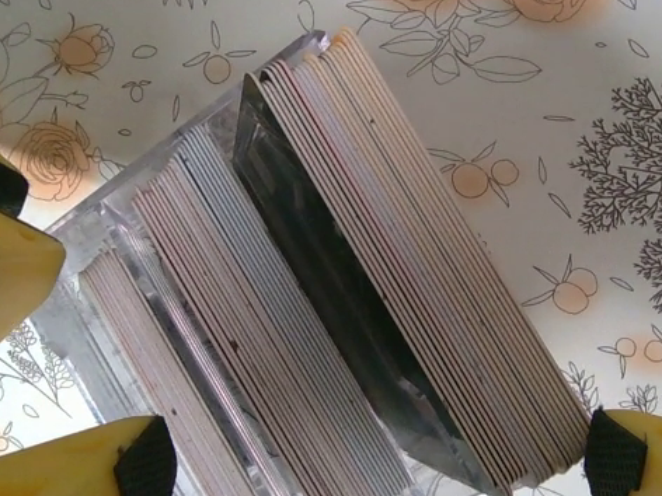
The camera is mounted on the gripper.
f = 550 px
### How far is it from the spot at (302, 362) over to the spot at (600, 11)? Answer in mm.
140 millimetres.

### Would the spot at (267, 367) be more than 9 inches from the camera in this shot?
No.

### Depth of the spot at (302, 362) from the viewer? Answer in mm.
110 millimetres.

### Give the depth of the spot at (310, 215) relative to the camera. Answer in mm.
98 millimetres.

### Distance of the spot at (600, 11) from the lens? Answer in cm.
16.0 centimetres.

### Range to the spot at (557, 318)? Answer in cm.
16.6 centimetres.

